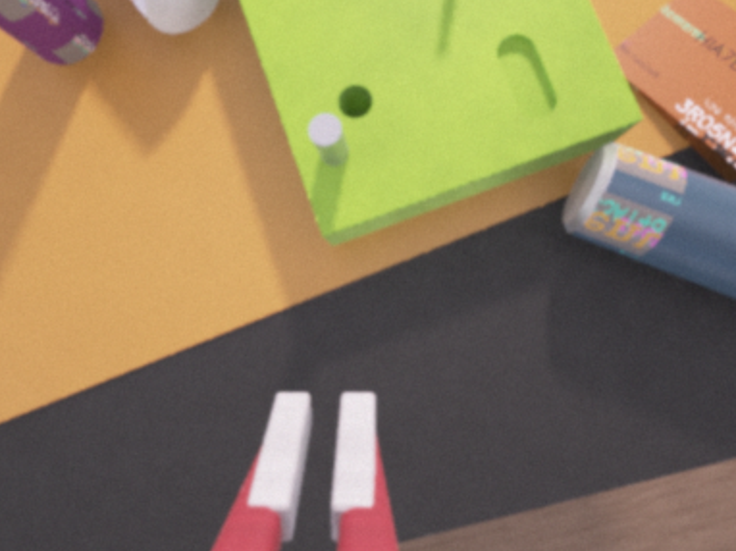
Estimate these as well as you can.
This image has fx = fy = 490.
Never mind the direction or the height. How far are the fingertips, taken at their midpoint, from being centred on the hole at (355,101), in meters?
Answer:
0.14m
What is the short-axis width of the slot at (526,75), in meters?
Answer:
0.02m
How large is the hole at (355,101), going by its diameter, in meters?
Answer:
0.02m
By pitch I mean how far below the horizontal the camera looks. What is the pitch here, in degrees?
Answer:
84°
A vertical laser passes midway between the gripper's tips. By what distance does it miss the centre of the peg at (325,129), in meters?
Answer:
0.11m
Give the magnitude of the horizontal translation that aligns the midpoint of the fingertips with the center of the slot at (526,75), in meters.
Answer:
0.17m
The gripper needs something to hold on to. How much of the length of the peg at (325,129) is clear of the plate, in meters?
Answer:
0.03m
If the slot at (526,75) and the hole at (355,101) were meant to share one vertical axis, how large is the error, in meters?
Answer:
0.09m
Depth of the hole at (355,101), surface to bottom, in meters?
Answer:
0.04m
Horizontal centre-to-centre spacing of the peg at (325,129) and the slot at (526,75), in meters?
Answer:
0.11m
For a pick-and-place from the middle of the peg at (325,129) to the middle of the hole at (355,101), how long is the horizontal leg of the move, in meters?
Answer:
0.03m
